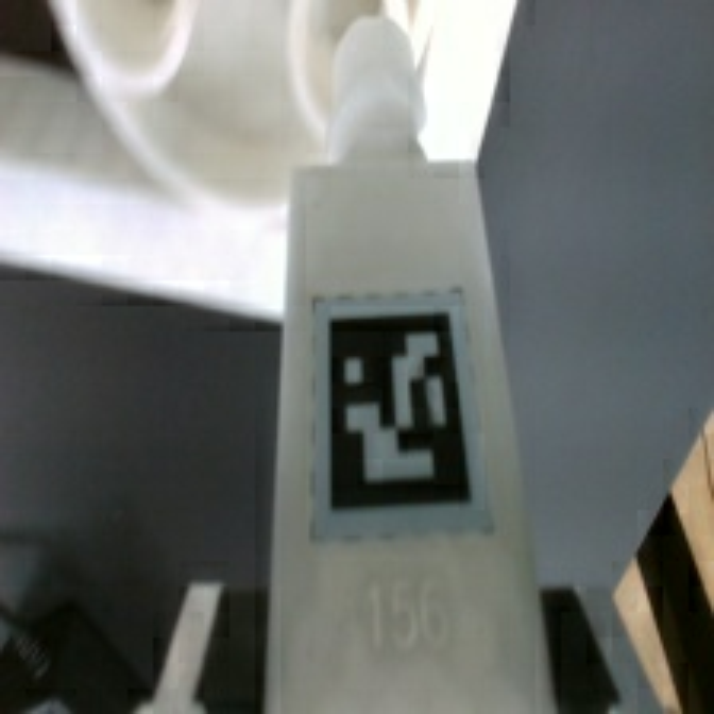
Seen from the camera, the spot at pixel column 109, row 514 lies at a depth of 251 millimetres.
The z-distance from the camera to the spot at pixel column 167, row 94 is 152 millimetres.
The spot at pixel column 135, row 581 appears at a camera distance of 274 millimetres.
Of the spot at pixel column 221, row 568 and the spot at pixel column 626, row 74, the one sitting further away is the spot at pixel column 221, row 568.
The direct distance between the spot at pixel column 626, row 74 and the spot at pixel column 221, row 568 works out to 231 millimetres.
